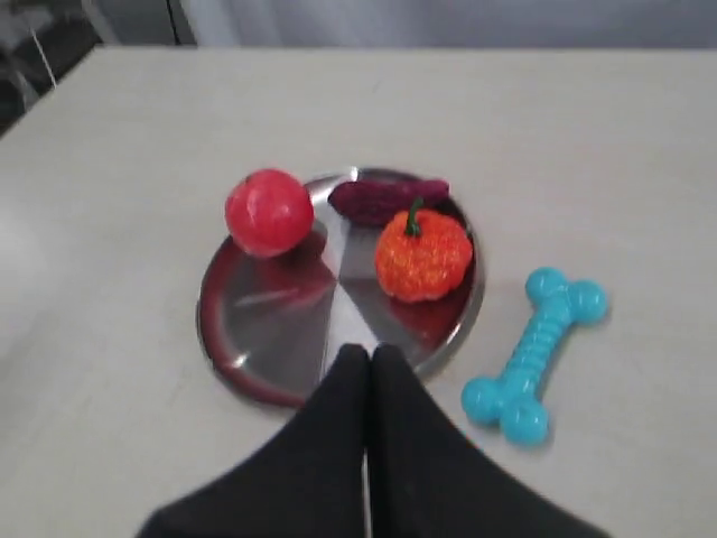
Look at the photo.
[INFO] the spot at pixel (173, 502) camera range (metres): 0.419
[INFO] measured depth of the plate at (270, 326) (metres): 0.496
[INFO] Euclidean the plate at (270, 326)–the spot at pixel (426, 311) (metres): 0.141
[INFO] nearest to cam (the spot at pixel (156, 66)|the spot at pixel (287, 279)): spot at pixel (287, 279)
[INFO] the spot at pixel (473, 340) camera distance (metres): 0.440
[INFO] camera range to the spot at pixel (296, 324) (metres): 0.491
